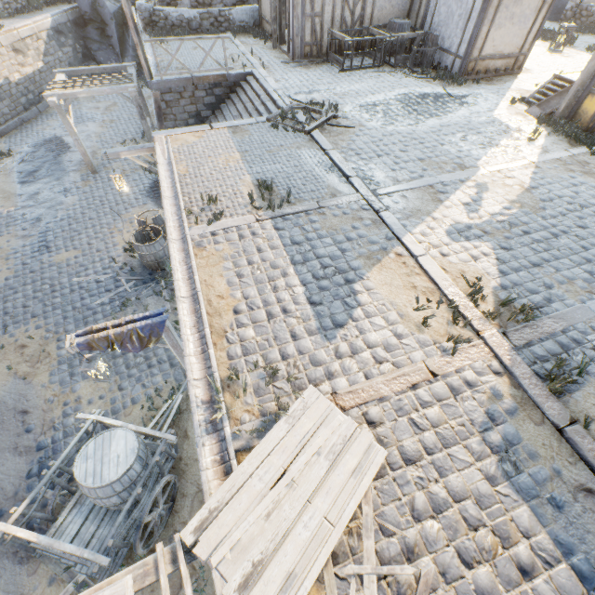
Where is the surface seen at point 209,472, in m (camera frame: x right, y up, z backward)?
(-1.00, -1.99, -3.37)

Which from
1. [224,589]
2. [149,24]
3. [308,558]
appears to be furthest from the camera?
[149,24]

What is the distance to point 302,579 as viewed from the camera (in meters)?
2.74

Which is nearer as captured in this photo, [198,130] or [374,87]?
[198,130]

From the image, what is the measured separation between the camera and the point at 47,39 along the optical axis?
1742 centimetres

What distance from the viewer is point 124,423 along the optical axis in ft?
17.6

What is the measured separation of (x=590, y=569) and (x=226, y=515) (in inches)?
144

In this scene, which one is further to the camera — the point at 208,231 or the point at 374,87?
the point at 374,87

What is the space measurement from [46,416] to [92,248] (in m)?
5.78

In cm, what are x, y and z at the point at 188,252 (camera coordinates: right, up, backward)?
(-203, 84, -553)

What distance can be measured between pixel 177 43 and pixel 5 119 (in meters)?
9.88

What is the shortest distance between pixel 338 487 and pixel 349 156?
7.51 metres

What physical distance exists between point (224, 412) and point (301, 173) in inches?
234

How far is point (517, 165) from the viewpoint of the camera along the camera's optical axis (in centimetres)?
768

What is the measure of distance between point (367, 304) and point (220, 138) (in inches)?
266

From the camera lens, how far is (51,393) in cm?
725

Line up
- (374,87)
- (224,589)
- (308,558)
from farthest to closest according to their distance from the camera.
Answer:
(374,87)
(308,558)
(224,589)

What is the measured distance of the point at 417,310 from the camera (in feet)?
15.8

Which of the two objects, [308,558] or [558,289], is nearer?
[308,558]

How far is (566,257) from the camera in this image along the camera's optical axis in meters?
5.65

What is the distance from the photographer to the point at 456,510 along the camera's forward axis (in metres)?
3.22

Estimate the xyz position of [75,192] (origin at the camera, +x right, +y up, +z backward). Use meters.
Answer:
(-9.23, 4.36, -12.39)

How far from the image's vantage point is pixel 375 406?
153 inches
